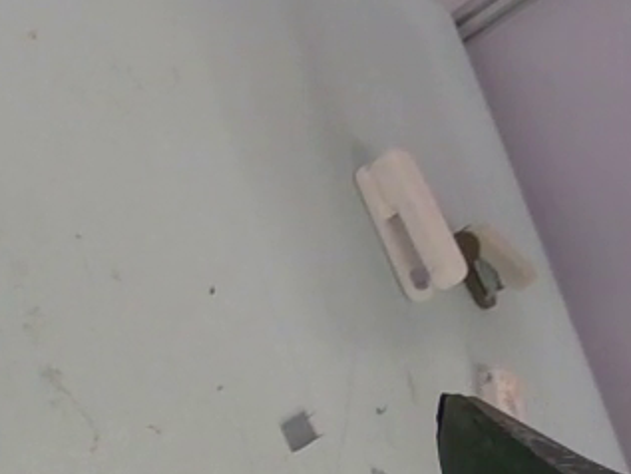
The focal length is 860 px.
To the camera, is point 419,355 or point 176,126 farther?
point 419,355

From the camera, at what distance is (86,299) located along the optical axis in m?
0.382

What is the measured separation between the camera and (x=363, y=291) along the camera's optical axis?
57.4 centimetres

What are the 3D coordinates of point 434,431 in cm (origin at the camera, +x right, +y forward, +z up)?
(7.6, 56.3, -12.7)

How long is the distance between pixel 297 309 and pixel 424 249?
0.134m

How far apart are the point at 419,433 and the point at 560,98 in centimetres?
50.0

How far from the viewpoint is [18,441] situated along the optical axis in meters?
0.321

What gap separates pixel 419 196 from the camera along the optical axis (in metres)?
0.611

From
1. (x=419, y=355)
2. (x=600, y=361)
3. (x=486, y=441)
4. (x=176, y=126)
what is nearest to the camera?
(x=486, y=441)

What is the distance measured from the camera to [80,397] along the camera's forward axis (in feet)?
1.160

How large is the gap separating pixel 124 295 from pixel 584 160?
2.059 feet

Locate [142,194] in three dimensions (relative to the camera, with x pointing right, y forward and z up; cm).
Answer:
(-9.2, 44.5, 2.2)

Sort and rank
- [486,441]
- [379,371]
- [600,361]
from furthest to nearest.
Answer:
[600,361] > [379,371] > [486,441]

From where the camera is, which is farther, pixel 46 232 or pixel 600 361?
pixel 600 361

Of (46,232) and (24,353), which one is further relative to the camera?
(46,232)

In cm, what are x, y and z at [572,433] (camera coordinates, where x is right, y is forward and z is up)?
(21.0, 73.0, -16.4)

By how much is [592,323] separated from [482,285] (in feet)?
0.779

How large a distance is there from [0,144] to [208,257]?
130 millimetres

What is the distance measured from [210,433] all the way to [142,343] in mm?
55

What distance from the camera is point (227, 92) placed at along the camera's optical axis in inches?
21.75

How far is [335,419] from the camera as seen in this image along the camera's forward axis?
488mm

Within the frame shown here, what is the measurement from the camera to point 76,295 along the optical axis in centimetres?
37.8

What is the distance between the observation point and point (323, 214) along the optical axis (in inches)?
22.77
